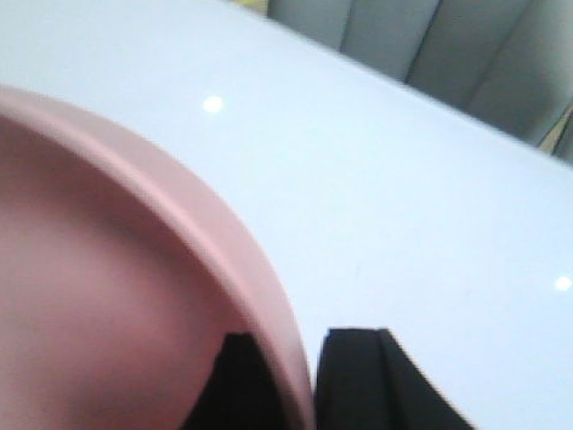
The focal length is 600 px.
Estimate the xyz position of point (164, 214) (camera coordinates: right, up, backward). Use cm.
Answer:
(-1.8, 0.0, -8.9)

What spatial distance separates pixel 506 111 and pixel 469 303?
1.540 ft

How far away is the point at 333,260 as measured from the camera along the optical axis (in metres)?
0.47

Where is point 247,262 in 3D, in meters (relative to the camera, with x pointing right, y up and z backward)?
(-0.007, -0.008, -0.102)

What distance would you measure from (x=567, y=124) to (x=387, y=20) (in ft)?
1.09

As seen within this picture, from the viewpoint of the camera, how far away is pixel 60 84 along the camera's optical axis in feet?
1.88

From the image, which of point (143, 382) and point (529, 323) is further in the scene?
point (529, 323)

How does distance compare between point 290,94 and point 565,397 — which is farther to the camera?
point 290,94

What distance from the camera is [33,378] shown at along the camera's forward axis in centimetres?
15.2

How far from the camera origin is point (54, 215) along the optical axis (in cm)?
13.6

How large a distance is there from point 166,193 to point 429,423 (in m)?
0.05

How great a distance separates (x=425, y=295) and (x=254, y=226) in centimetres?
14.5

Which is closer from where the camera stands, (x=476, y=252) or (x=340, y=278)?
(x=340, y=278)

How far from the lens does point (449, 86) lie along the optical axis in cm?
94.6

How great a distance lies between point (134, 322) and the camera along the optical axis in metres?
0.14

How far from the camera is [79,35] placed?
64.4 centimetres

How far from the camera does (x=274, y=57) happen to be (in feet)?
2.27

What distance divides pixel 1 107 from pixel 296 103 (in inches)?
21.55

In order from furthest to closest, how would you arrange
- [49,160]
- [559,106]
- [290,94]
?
[559,106], [290,94], [49,160]

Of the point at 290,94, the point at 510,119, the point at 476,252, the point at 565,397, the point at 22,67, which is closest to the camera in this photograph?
the point at 565,397

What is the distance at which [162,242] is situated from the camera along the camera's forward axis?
0.13m

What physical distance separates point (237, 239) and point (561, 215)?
0.53 m

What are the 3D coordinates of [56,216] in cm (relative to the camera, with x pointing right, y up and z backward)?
(-5.2, 0.0, -13.7)
